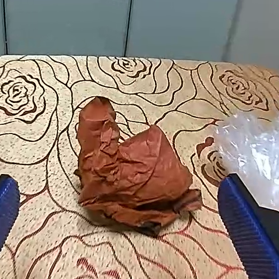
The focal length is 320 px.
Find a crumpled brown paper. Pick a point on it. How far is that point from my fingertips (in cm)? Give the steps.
Where the fingertips would meet: pixel (115, 181), depth ≈ 13.1 cm
Crumpled brown paper: pixel (134, 171), depth ≈ 18.4 cm
Ahead = object depth - fingertip depth = 18.4 - 13.1 = 5.3 cm
Right of the fingertips ≈ 1.1 cm
Down from the fingertips ≈ 0.8 cm
Straight-line distance = √(ahead² + right² + down²) = √(5.3² + 1.1² + 0.8²) = 5.5 cm
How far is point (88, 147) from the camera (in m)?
0.183
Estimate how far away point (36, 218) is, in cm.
20.9
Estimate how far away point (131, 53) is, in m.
1.001
